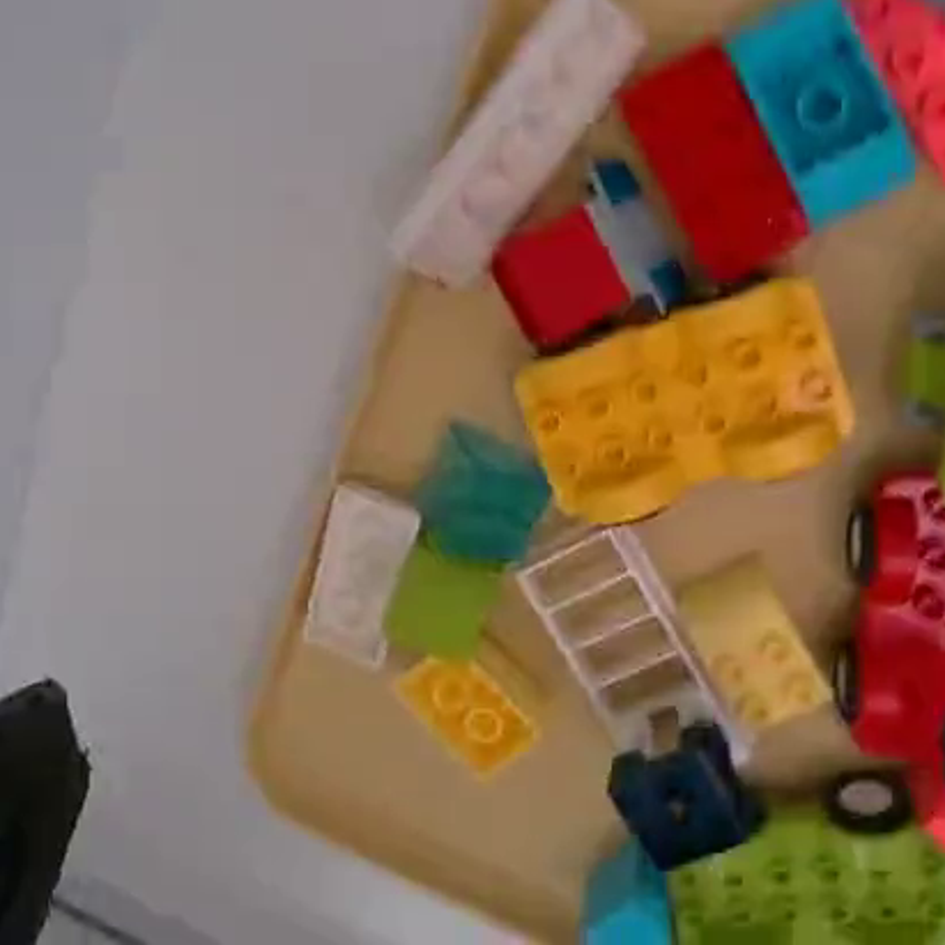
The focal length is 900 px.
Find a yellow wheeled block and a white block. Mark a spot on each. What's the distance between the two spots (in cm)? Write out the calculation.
Yellow wheeled block: pixel (688, 401), depth ≈ 27.5 cm
White block: pixel (520, 127), depth ≈ 27.4 cm
Offset in the image plane ≈ 9.8 cm
Depth offset = 27.5 - 27.4 = 0.1 cm
Total distance = sqrt(offset in the image plane^2 + depth offset^2) = sqrt(9.8^2 + 0.1^2) = 9.8 cm
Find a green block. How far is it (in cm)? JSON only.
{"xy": [442, 603], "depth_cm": 31.1}
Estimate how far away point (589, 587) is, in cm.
32.3
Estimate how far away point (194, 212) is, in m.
0.33
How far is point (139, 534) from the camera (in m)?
0.36
